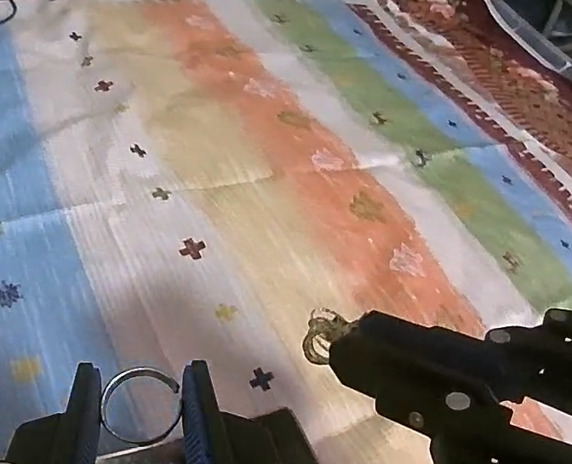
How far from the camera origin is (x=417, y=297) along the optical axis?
0.445 meters

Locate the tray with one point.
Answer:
[131, 461]

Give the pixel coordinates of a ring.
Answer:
(140,404)

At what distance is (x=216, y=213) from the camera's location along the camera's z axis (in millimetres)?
427

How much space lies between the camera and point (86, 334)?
0.317 m

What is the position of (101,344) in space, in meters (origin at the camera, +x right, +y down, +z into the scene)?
(-0.117, 0.073, 0.317)

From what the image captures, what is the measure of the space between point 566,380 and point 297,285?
27.9cm

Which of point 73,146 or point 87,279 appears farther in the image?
point 73,146

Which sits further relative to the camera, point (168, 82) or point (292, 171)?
point (168, 82)

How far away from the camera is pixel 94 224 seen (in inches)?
14.92

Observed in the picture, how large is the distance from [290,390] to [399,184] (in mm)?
288

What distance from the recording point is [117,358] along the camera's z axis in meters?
0.314

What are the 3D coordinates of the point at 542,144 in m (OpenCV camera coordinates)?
(0.430, -0.140, 0.780)

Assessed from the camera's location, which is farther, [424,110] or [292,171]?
[424,110]

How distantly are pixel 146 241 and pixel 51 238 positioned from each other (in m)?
0.072

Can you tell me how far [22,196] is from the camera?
374 millimetres

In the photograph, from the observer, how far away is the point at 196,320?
35.3 cm

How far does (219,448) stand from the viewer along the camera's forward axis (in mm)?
89

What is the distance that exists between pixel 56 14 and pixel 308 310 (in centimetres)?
49.0
